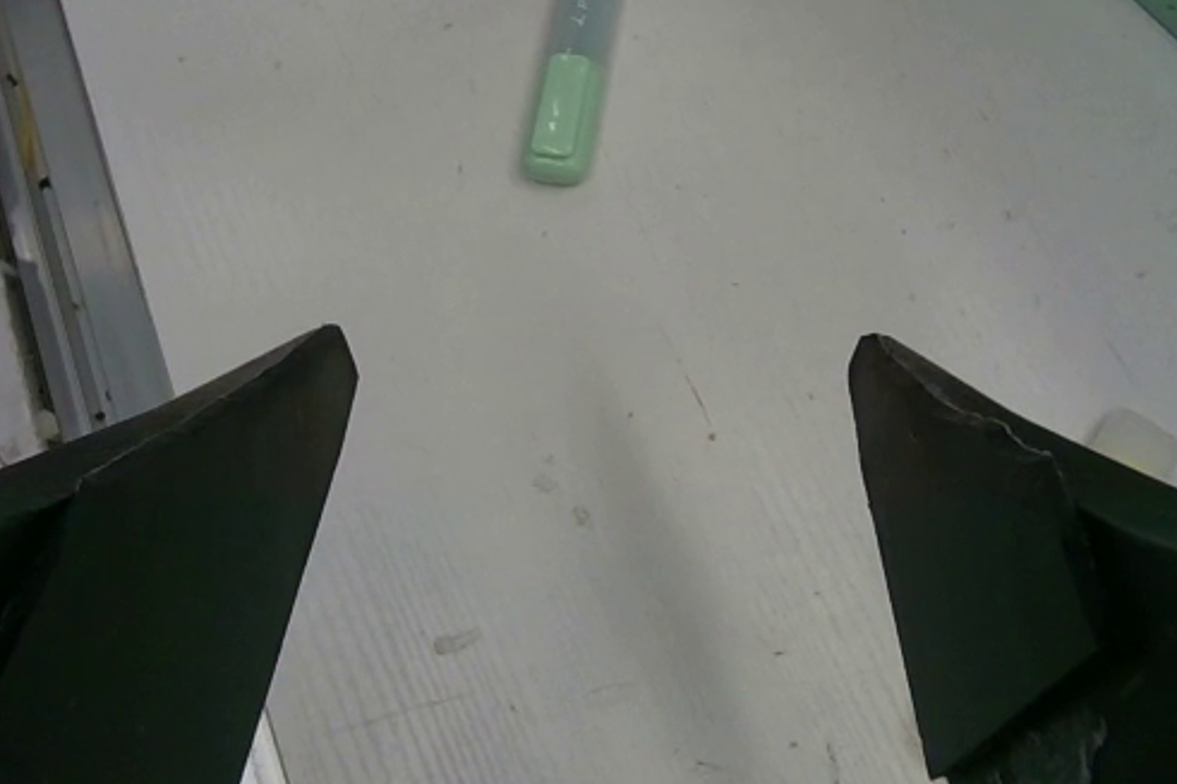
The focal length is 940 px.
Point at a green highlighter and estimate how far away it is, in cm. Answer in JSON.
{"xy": [566, 49], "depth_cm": 34.4}
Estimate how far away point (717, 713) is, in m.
0.270
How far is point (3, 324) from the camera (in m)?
0.314
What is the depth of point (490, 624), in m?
0.280
